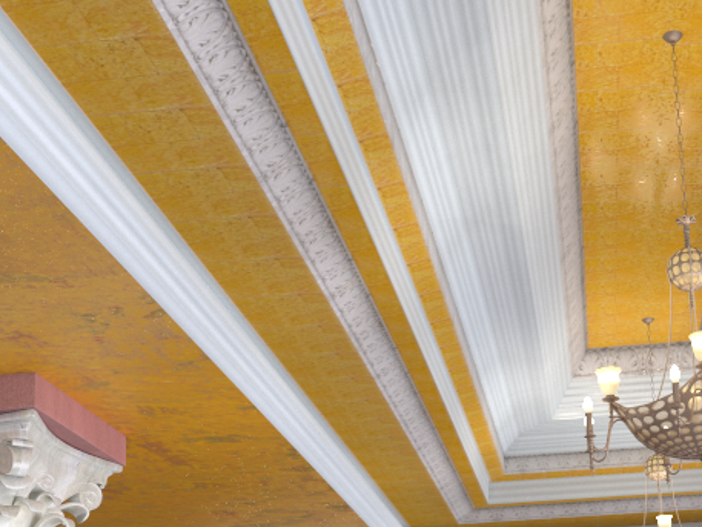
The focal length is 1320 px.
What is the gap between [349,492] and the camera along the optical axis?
26.4 ft

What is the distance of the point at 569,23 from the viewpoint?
642 centimetres

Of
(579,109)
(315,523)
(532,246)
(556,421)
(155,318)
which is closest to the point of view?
(155,318)

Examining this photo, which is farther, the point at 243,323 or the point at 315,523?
the point at 315,523

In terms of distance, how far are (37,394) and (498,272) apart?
125 inches

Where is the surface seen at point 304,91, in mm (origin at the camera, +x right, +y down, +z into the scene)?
(-152, -581, 4920)

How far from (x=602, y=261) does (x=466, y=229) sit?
6.90 feet

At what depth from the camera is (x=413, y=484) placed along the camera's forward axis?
1015 centimetres

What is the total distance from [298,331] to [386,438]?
2.19 metres

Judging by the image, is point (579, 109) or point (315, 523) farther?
point (315, 523)

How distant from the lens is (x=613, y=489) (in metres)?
11.2

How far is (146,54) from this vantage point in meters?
4.51

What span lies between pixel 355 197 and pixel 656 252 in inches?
150

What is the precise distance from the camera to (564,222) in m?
8.11

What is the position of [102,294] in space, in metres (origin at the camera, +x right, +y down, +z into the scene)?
(-0.88, 0.12, 4.88)

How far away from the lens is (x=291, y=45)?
4683 millimetres

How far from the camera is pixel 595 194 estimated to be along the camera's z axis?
8.11 metres

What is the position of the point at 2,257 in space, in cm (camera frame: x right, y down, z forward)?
(-114, 0, 457)

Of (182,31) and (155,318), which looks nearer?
(182,31)

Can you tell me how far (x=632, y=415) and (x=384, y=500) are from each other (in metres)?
5.12

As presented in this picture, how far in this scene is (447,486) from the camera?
1039cm

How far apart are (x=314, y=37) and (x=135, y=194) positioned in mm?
1004

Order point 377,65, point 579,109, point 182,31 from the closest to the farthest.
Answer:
1. point 182,31
2. point 377,65
3. point 579,109
